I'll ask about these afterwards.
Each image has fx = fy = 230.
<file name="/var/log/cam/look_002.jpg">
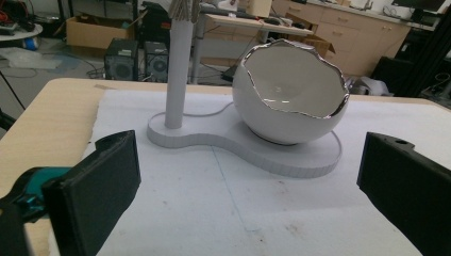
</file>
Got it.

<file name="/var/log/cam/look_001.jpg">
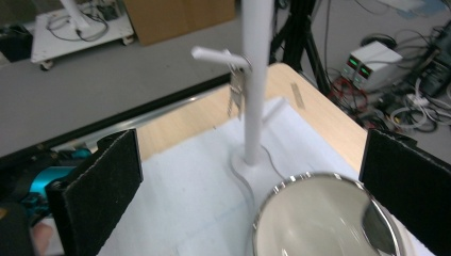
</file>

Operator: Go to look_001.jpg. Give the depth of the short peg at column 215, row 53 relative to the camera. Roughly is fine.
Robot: The estimated depth of the short peg at column 215, row 53 from the camera is 16 centimeters.
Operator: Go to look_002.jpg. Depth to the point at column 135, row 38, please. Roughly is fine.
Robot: Measured from the camera, the point at column 135, row 38 is 247 centimeters away.
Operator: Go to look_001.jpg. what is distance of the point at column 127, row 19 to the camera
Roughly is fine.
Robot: The distance between the lens and the point at column 127, row 19 is 175 centimeters.
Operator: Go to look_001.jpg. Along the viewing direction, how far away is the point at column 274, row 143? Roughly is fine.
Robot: The point at column 274, row 143 appears at a camera distance of 36 centimeters.
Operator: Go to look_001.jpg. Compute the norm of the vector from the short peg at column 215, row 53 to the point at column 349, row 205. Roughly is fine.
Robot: The short peg at column 215, row 53 and the point at column 349, row 205 sit about 18 centimeters from each other.
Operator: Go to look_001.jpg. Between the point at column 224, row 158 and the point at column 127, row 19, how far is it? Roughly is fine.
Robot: The actual distance between the point at column 127, row 19 and the point at column 224, row 158 is close to 181 centimeters.
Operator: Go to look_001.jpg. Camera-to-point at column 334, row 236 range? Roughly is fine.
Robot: Along the camera's viewing axis, the point at column 334, row 236 is 25 centimeters out.
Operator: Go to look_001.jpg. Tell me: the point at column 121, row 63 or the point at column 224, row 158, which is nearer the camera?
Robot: Depth-wise, of the point at column 121, row 63 and the point at column 224, row 158, the nearer is the point at column 224, row 158.
